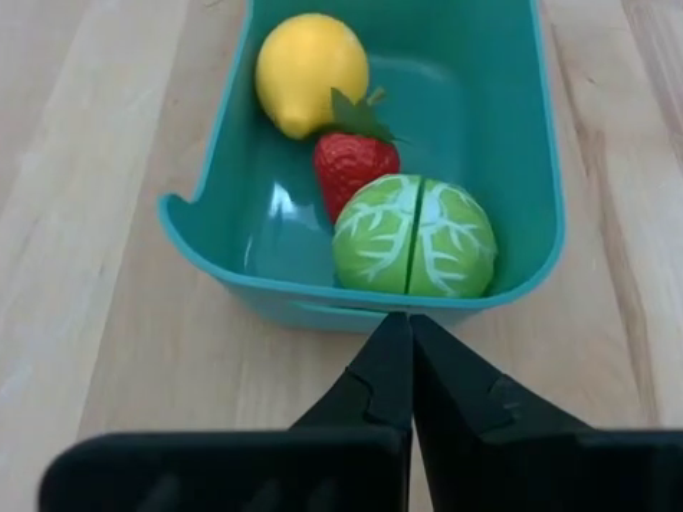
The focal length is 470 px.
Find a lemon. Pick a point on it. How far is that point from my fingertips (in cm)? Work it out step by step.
Where the fingertips would meet: at (413, 339), depth: about 11.0 cm
Lemon: at (311, 56), depth: about 16.0 cm
Forward = object depth - fingertip depth = 16.0 - 11.0 = 5.0 cm
Right of the fingertips: about -3.0 cm
Down from the fingertips: about -8.8 cm
Distance = sqrt(forward^2 + right^2 + down^2) = sqrt(5.0^2 + (-3.0)^2 + (-8.8)^2) = 10.6 cm
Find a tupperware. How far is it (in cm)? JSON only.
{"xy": [450, 43], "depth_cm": 20.3}
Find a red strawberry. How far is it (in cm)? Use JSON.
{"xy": [355, 158], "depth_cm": 15.8}
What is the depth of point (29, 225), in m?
0.166
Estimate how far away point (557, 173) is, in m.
0.130
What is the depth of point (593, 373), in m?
0.164
